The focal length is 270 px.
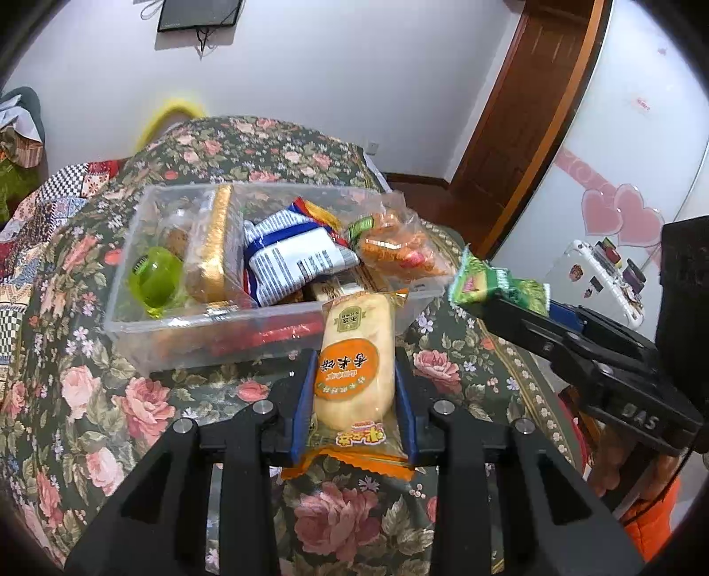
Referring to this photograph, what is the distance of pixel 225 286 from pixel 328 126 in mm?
1650

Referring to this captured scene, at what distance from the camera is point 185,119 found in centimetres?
101.0

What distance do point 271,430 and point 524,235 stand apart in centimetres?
139.1

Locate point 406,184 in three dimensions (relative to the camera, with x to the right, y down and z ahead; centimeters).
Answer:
(41.4, -83.4, 209.3)

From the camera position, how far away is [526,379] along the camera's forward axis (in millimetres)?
264

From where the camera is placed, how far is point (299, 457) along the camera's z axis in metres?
0.067

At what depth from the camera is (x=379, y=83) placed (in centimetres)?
134.6

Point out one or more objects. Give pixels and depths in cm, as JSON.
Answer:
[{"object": "rice-cracker pack", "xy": [354, 367], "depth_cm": 10.6}, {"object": "floral bedspread", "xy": [133, 398], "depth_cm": 14.3}]

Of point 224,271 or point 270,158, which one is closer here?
point 224,271

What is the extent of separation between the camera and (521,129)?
1447 mm

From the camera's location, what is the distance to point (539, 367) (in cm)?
28.4

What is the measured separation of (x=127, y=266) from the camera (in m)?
0.139

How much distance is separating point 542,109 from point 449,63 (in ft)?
2.372

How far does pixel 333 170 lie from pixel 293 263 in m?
0.459

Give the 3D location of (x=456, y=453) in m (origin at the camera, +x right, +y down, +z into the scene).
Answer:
(0.026, 0.043, 0.057)

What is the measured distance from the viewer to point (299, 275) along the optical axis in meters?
0.197

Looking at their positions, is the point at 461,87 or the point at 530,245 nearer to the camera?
the point at 530,245

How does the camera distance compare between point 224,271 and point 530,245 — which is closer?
point 224,271
